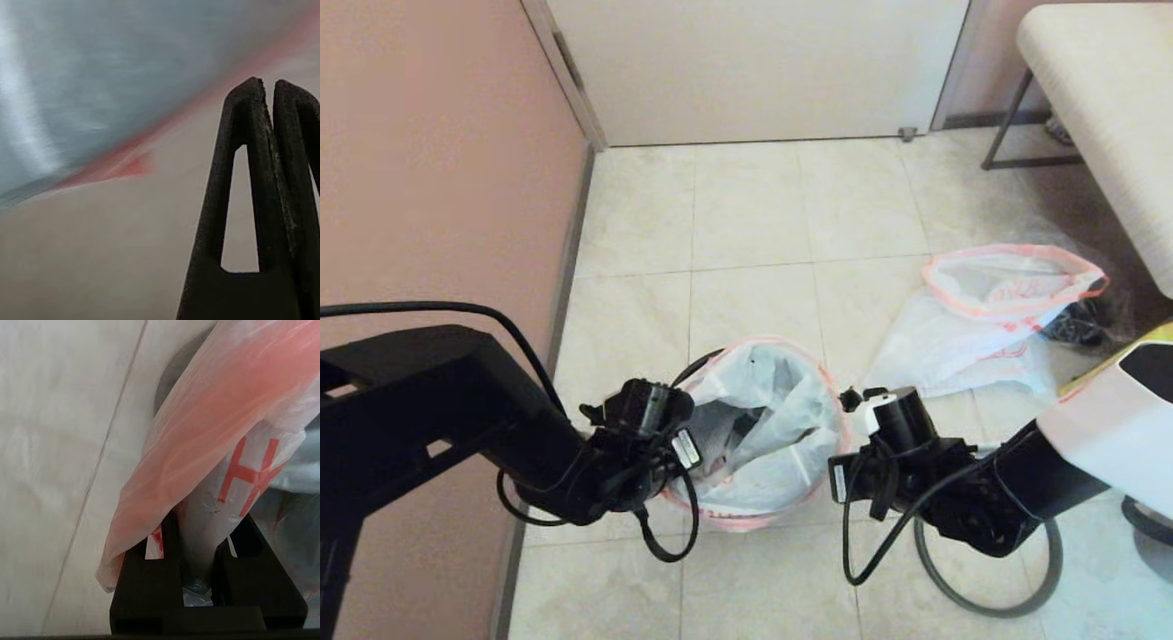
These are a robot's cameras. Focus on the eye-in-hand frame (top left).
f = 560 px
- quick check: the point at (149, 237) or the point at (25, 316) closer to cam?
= point at (149, 237)
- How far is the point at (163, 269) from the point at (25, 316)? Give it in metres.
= 0.166
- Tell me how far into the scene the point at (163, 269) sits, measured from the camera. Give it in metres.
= 0.492
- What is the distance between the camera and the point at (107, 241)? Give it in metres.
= 0.503
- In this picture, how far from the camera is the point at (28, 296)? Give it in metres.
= 0.562
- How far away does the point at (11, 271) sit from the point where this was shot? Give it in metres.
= 0.558
